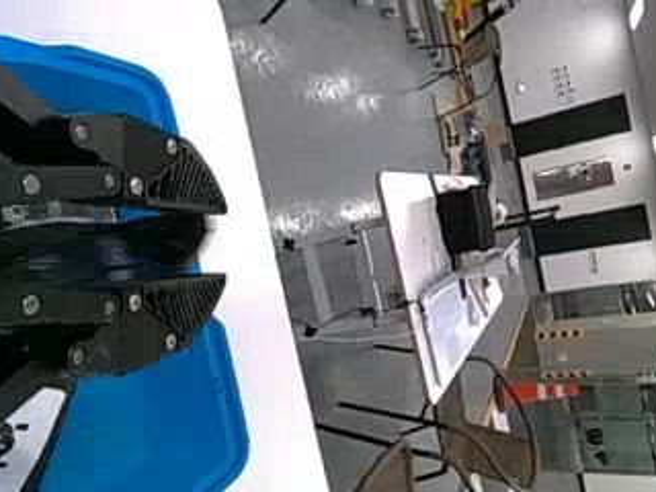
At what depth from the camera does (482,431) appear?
2.125 metres

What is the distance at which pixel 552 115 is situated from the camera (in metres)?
9.033

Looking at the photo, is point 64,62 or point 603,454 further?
point 603,454

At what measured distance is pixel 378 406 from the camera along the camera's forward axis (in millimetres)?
2284

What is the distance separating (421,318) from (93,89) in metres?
0.917

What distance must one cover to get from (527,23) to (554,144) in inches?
102.59

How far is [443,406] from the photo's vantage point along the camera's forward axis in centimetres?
190.0

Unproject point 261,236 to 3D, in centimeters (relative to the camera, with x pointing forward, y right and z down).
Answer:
(54.8, -7.9, -1.1)

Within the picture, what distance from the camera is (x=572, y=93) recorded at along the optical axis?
8.765 metres

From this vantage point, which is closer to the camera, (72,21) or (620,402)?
(72,21)

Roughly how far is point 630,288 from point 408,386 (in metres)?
8.456

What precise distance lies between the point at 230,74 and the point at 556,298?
34.438 ft

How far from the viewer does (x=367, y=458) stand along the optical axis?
210.5 centimetres

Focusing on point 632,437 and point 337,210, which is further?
point 632,437

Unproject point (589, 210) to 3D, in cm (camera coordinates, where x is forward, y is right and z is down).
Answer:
(897.1, 557.2, -76.6)

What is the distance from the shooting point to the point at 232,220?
0.512m

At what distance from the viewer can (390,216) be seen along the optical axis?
1078 mm

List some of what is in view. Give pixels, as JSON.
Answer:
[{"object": "black package", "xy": [103, 247]}]
